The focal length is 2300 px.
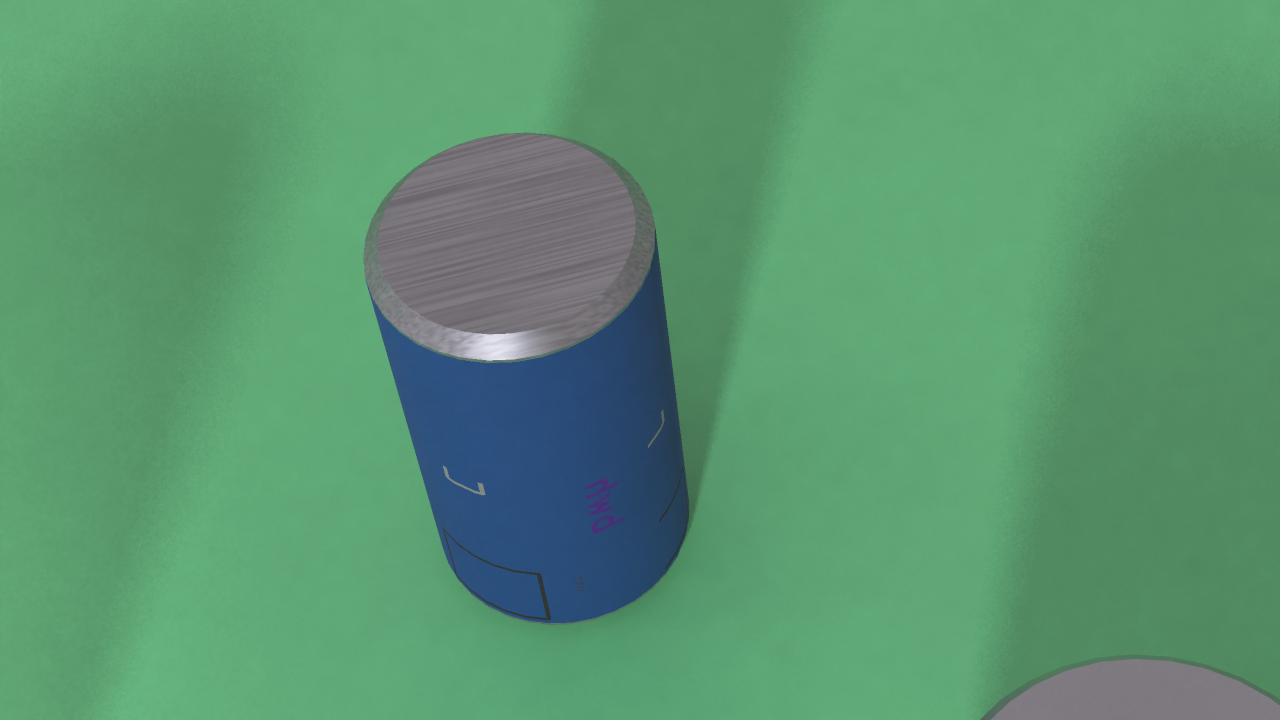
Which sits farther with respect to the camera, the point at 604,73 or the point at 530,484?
the point at 604,73

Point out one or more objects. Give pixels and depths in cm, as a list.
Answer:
- can (534,372): 50.2 cm

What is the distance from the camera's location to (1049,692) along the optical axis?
1.320 feet

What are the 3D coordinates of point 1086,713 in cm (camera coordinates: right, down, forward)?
(7.7, 6.1, 39.9)

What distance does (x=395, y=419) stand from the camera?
25.07 inches

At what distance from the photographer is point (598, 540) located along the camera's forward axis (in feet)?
1.841

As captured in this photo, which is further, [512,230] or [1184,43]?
[1184,43]

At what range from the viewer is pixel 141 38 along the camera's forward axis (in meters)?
0.735

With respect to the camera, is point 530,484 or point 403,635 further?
point 403,635

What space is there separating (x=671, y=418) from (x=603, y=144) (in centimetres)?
15.5

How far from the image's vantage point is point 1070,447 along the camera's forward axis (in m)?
0.613

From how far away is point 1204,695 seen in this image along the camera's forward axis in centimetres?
40.0

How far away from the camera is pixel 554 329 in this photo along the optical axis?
49.8cm

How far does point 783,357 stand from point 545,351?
15.3 centimetres

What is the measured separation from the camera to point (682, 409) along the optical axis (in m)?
0.631

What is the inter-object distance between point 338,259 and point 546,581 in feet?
0.482

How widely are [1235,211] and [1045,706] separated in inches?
11.49

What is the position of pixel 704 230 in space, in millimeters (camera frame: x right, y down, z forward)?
(19, -38, 668)
